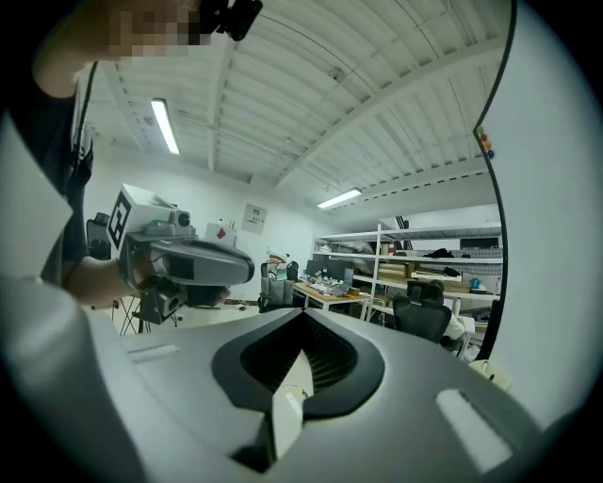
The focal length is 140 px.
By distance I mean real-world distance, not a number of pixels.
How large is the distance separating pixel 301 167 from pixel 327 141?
0.74 meters

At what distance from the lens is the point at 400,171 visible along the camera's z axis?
205.3 cm

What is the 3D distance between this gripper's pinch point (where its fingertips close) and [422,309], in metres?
1.24

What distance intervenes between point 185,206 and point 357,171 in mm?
3411

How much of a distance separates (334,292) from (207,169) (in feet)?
11.41

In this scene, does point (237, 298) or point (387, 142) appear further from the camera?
point (237, 298)

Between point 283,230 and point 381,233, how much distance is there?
6.824ft

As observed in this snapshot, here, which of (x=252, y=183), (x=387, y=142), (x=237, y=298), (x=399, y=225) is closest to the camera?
(x=387, y=142)

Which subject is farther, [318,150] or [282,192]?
[282,192]

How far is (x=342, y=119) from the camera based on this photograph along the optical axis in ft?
4.54

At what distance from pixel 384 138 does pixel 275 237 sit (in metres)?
2.72

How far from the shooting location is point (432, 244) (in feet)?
11.78

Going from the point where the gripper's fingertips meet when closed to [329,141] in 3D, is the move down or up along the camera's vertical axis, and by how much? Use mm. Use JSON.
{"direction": "up", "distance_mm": 1301}

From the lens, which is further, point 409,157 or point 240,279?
point 409,157

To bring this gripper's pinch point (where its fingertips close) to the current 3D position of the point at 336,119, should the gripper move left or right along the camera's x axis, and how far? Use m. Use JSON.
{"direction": "right", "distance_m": 0.412}

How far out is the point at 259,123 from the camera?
1.63 metres

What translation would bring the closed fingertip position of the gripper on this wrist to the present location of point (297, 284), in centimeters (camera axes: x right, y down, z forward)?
(-10.8, 73.2, 226.8)

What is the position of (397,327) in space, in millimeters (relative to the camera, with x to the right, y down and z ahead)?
(829, 794, 1014)

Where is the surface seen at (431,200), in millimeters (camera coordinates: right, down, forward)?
(2396, -715, 2091)

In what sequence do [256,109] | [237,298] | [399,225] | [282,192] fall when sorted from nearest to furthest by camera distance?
1. [256,109]
2. [237,298]
3. [282,192]
4. [399,225]

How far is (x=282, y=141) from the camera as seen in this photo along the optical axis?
1.98 m

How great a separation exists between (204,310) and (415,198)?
4.43 m

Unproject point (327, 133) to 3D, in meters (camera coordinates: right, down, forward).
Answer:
(0.310, -1.393, 1.626)

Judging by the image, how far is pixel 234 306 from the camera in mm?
2518

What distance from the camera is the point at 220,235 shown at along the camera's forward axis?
2.24m

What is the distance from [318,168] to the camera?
2.53 m

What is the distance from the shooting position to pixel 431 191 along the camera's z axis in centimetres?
209.4
